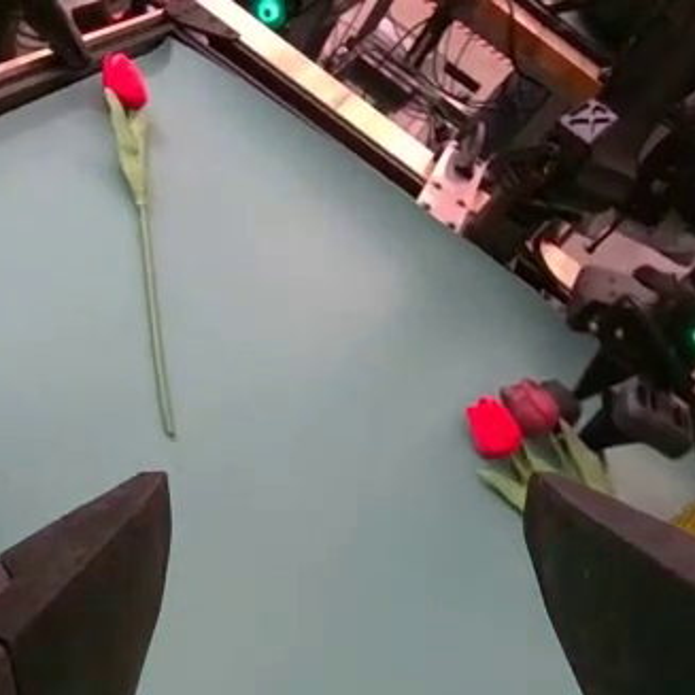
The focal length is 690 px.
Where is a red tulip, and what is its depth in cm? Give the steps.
Pixel: (122, 75)
Endpoints: (104, 59), (146, 101)
Span in pixels = √((146 − 104)² + (101 − 59)²) = 59 px
Physical span ≈ 4.5 cm
Depth = focal length × physical span / span in pixels = 690 × 4.5 / 59 = 52.6 cm
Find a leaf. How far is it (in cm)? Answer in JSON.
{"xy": [504, 485], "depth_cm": 49.3}
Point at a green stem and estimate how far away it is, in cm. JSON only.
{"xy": [145, 226], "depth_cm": 48.3}
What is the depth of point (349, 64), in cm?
250.5
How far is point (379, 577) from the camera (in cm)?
40.4
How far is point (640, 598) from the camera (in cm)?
7.7
